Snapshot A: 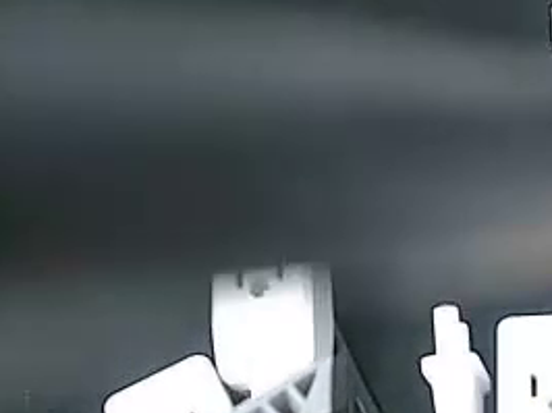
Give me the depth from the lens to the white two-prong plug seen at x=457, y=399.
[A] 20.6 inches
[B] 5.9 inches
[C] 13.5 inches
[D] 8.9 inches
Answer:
[D] 8.9 inches
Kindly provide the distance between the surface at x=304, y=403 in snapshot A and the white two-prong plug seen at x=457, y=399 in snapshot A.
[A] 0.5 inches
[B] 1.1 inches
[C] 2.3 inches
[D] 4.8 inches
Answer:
[D] 4.8 inches
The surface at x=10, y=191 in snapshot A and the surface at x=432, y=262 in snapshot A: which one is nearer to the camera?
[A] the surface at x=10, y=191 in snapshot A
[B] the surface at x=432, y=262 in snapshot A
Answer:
[B] the surface at x=432, y=262 in snapshot A
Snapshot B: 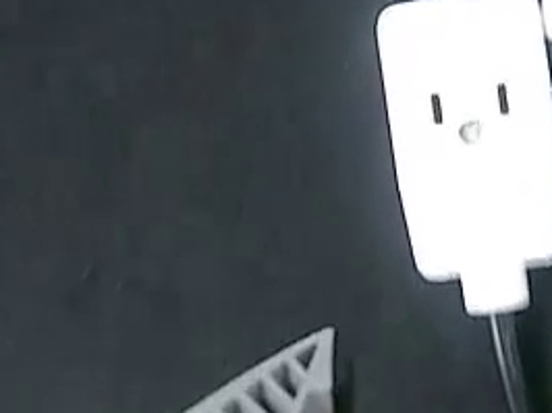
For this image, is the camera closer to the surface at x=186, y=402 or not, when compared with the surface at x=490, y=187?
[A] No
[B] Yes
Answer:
[A] No
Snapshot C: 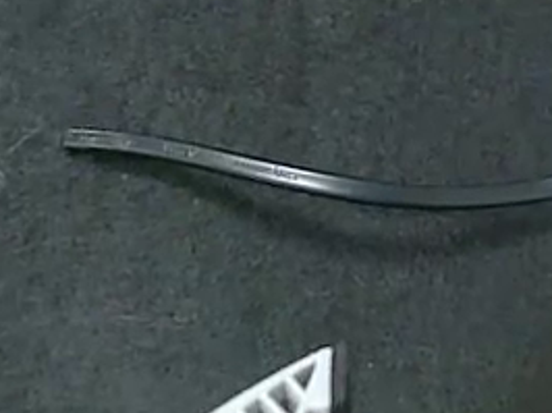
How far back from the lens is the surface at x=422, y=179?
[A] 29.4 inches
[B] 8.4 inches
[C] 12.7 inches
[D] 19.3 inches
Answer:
[B] 8.4 inches
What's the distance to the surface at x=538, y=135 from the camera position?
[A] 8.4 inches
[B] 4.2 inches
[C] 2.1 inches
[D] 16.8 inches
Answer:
[A] 8.4 inches
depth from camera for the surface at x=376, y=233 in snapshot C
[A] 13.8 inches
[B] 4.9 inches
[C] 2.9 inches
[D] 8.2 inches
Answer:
[D] 8.2 inches
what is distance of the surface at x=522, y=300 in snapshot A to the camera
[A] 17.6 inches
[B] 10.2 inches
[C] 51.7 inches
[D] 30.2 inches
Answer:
[B] 10.2 inches
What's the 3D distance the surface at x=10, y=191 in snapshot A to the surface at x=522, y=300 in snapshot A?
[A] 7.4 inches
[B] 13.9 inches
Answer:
[A] 7.4 inches
